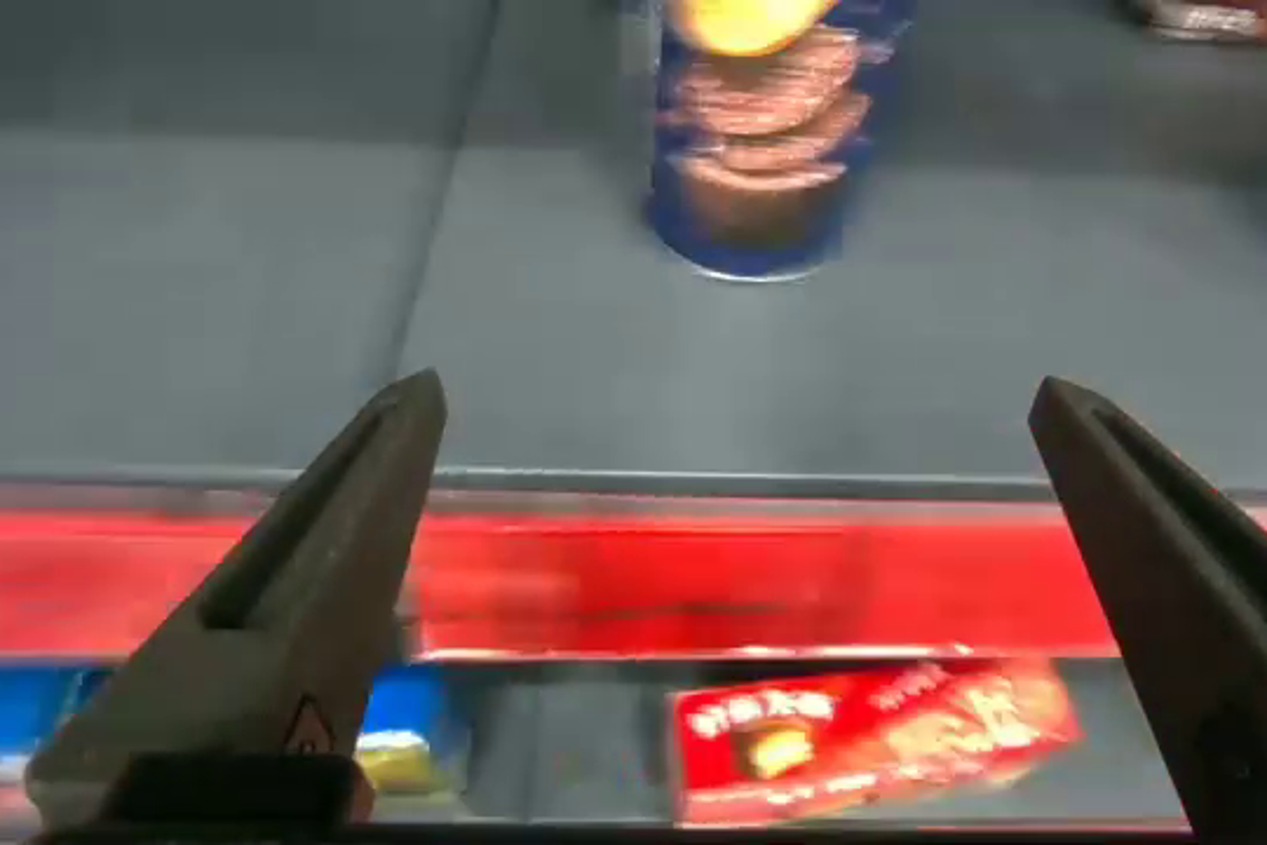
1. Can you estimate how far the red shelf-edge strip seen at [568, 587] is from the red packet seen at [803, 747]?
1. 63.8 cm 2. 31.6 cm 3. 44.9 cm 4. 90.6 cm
2.
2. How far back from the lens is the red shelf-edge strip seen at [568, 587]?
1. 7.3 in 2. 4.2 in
1.
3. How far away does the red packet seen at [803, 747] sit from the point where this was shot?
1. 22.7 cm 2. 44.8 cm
2.
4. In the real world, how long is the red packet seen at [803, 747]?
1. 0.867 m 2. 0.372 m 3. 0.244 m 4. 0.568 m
3.
